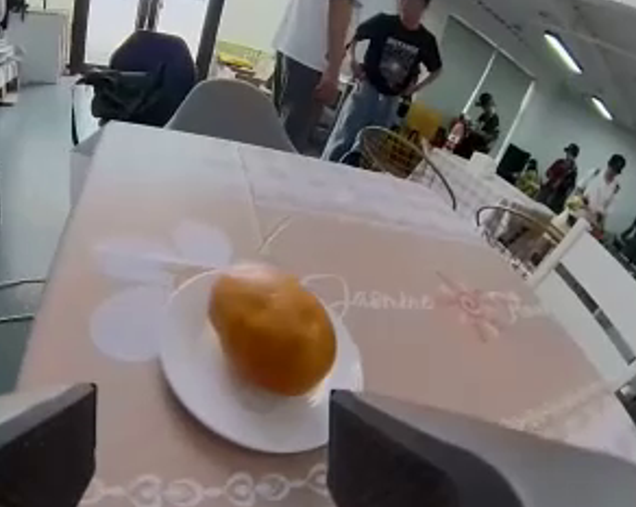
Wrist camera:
Say whether pixel (x=201, y=29) sits closer to the lens than pixel (x=373, y=268) does. no
Which of pixel (x=310, y=368) and pixel (x=203, y=96) is at the front, depth-wise? pixel (x=310, y=368)
How far into the scene is pixel (x=502, y=216), counting from the camera? 1.71 metres
Please give distance of pixel (x=201, y=29) from pixel (x=454, y=51). 3.99 metres
Camera distance of pixel (x=208, y=70)? 3.71 metres
